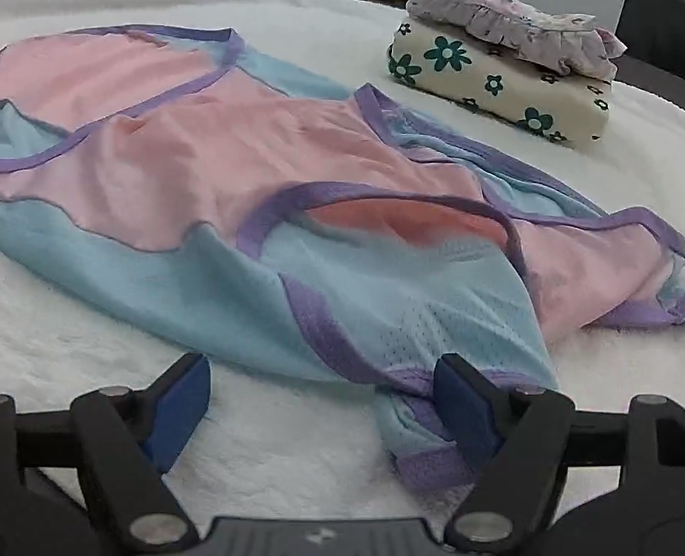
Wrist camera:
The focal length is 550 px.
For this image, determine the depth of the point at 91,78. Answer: 0.339 meters
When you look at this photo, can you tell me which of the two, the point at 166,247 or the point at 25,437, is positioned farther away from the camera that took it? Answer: the point at 166,247
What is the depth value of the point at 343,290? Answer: 0.190 meters
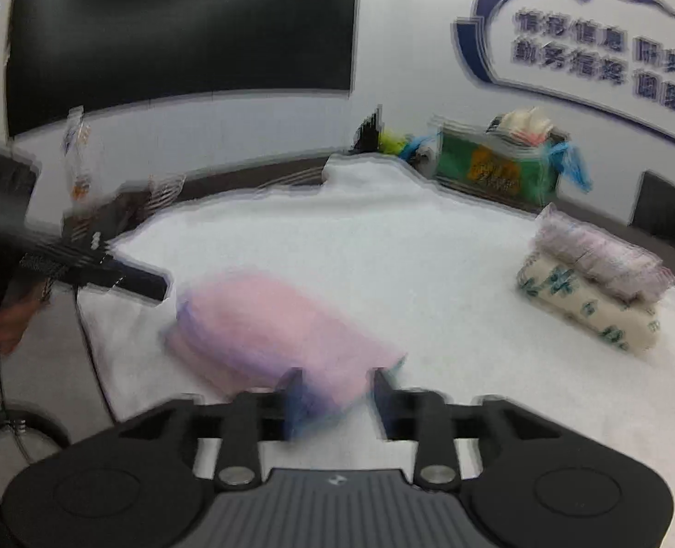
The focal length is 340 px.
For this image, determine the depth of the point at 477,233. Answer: 0.510 meters
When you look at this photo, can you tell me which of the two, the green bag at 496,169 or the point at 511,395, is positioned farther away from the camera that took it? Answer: the green bag at 496,169
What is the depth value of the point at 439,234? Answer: 0.494 meters
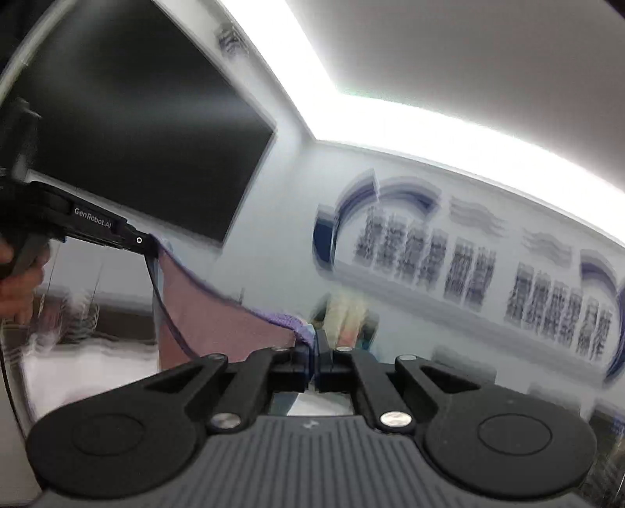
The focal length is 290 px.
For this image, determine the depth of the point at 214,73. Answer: 1.983 meters
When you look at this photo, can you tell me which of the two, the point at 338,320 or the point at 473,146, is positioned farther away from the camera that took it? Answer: the point at 473,146
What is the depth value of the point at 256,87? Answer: 2.449 meters
